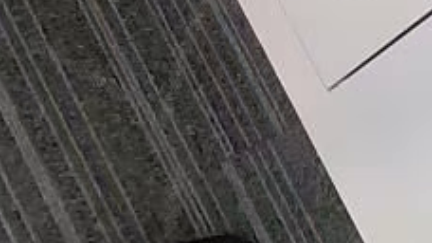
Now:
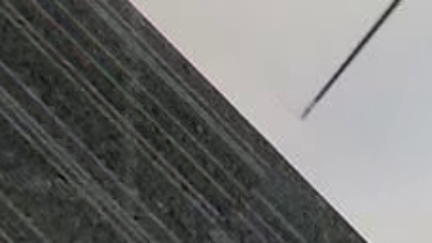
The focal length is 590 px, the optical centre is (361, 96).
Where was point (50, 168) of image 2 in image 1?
[108, 67]
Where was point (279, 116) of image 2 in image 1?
[309, 84]
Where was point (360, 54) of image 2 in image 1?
[394, 47]
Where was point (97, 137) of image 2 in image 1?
[153, 56]
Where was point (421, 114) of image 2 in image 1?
[427, 109]
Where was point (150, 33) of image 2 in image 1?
out of view
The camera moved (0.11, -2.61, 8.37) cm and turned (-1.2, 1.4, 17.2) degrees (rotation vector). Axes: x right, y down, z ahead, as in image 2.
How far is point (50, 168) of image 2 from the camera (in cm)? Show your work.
In image 1: (108, 67)
Lens distortion: small
With the camera's turn undone = (108, 67) rotated by (1.2, -1.4, -17.2) degrees = (92, 134)
Disparity in x = 92 - 50 = 42 px
Pixels from centre = 92 - 361 = -269 px
Depth = (focal length * move right - pixels from centre * move ahead) / disparity = (590 * 0.11 - (-269) * 8.37) / 42 = (64.9 - (-2251.53)) / 42 = 2316.43 / 42 = 55.2 cm
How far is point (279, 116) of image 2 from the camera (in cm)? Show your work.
In image 1: (309, 84)
Lens distortion: small
With the camera's turn undone = (309, 84) rotated by (1.2, -1.4, -17.2) degrees = (292, 90)
Disparity in y = 90 - 116 = -26 px
Pixels from centre = 90 - 96 = -6 px
Depth = (focal length * move down - pixels from centre * move ahead) / disparity = (590 * (-2.61) - (-6) * 8.37) / (-26) = (-1539.9 - (-50.22)) / (-26) = -1489.68 / (-26) = 57.3 cm
